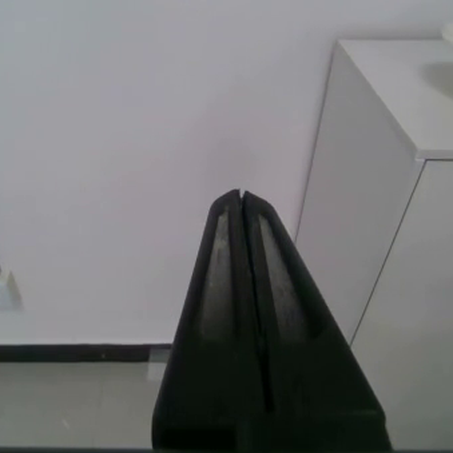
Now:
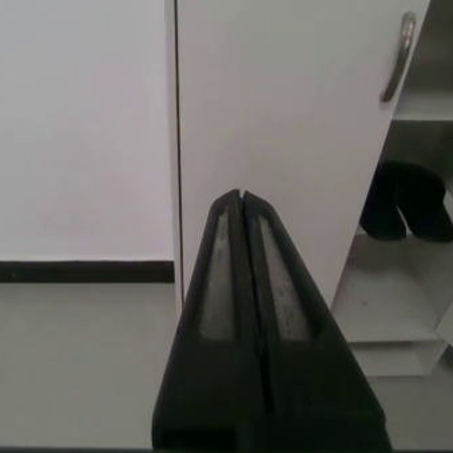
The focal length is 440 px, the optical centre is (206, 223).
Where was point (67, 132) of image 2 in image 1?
[185, 235]
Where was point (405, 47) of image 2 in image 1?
out of view
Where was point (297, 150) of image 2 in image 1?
out of view
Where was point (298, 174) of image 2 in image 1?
out of view
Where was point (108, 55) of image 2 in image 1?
[243, 168]
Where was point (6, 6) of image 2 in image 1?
[144, 127]
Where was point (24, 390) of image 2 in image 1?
out of view
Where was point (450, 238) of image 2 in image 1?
out of view
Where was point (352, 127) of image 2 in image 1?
out of view
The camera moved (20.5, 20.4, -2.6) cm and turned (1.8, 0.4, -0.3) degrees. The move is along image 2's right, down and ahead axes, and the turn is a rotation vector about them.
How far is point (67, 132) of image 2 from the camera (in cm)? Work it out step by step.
In image 1: (185, 235)
Lens distortion: small
Without the rotation = (185, 235) rotated by (-1.8, -0.4, 0.3) degrees = (182, 249)
Shift in y = 249 - 132 = 117 px
Pixels from centre = 249 - 223 = 26 px
Depth = (focal length · move down - pixels from centre · move ahead) / shift = (440 · 20.4 - 26 · (-2.6)) / 117 = (8976 - (-67.6)) / 117 = 9043.6 / 117 = 77.3 cm
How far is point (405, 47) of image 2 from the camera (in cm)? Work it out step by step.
In image 1: out of view, so can't triangulate
Estimated depth ≈ 41.9 cm
